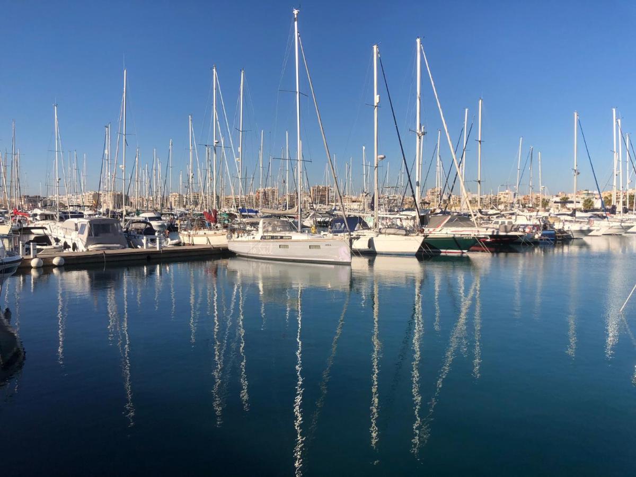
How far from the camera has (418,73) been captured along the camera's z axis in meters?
36.3

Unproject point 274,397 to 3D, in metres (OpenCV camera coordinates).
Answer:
(-0.79, 2.90, 8.81)

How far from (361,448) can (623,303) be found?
1466cm

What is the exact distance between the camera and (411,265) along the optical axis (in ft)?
94.5

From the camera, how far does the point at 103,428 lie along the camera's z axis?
7590 mm

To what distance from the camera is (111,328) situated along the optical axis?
13836mm

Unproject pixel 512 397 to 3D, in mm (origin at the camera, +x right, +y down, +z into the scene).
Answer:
(3587, 2933, 8906)

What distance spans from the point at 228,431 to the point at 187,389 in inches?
78.2

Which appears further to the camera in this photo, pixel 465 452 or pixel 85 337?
pixel 85 337

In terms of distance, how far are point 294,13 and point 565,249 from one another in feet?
93.2

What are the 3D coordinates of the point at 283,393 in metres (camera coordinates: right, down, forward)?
(-0.64, 2.89, 9.00)

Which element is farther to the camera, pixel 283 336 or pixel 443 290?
pixel 443 290

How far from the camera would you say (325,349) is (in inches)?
466

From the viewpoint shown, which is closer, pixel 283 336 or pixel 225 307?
pixel 283 336

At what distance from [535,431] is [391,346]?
4707mm

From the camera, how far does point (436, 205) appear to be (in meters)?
64.8

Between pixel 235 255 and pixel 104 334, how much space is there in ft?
70.8

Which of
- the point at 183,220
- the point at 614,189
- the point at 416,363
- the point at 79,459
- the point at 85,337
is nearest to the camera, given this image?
the point at 79,459

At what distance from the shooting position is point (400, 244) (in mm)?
33000

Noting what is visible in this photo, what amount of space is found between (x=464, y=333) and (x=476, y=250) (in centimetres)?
2564

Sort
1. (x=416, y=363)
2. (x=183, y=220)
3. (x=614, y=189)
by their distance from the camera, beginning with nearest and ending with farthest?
(x=416, y=363)
(x=183, y=220)
(x=614, y=189)

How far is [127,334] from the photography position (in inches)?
520

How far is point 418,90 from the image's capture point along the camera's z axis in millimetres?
35969
